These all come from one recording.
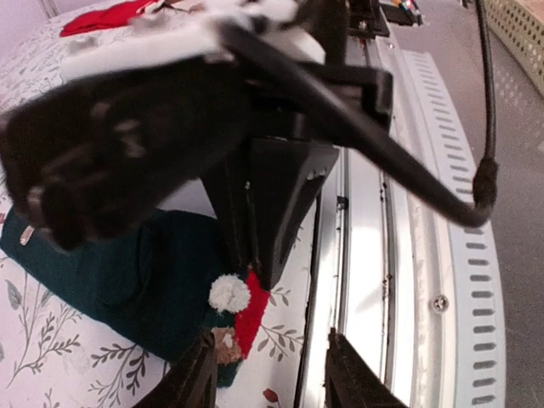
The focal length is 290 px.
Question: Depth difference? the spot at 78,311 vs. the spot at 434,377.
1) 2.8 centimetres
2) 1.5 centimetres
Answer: 1

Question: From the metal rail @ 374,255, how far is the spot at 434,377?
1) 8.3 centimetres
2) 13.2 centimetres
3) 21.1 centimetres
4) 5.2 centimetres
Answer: 1

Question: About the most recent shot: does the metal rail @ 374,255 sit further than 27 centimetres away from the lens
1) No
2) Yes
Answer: 1

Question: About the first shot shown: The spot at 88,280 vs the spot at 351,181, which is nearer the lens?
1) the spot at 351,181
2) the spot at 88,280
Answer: 2

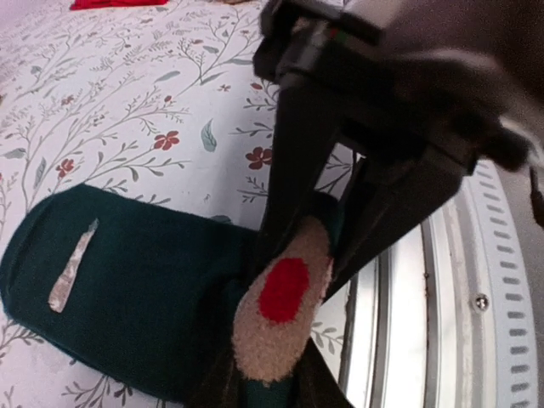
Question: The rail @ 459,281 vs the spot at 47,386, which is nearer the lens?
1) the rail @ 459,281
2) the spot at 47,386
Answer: 2

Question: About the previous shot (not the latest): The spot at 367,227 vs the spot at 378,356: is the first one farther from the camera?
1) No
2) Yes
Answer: 2

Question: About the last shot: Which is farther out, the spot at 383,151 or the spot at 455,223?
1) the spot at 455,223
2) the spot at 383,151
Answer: 1

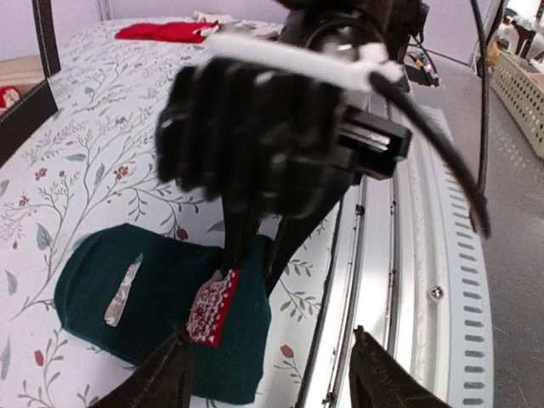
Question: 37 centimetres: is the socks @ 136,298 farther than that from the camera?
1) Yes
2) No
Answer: 2

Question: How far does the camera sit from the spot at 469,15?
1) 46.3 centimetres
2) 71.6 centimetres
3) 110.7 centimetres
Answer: 1

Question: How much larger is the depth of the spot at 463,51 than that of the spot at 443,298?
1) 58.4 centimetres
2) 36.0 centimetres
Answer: 2

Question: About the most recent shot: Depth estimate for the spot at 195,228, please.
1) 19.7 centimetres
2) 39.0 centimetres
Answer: 1

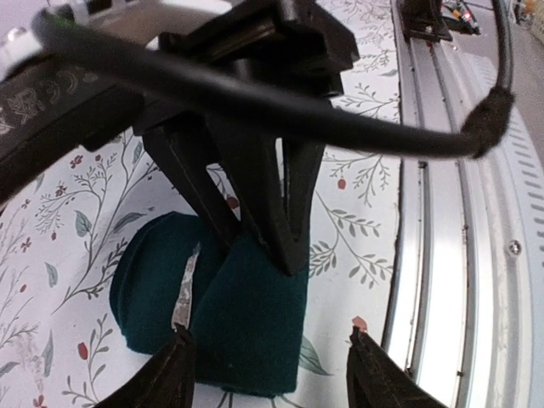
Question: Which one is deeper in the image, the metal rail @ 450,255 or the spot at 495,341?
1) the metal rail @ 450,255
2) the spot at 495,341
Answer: 1

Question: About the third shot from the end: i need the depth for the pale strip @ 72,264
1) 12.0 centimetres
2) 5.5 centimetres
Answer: 1

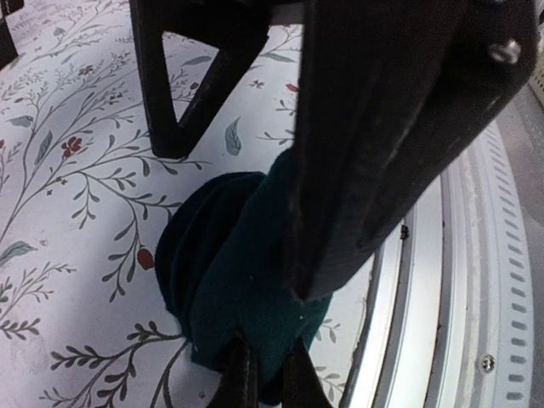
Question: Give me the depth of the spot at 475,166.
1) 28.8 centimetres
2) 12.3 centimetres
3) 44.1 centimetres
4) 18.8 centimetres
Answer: 4

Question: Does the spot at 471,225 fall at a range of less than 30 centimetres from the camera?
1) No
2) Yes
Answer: 2

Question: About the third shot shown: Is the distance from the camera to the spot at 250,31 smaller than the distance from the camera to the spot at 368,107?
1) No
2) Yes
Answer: 1

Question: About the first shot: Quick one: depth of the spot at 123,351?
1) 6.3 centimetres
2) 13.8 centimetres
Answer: 2

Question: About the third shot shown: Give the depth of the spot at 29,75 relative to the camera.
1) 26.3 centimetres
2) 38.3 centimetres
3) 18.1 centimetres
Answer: 1

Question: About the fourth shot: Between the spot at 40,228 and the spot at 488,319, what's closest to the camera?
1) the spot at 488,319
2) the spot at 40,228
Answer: 1

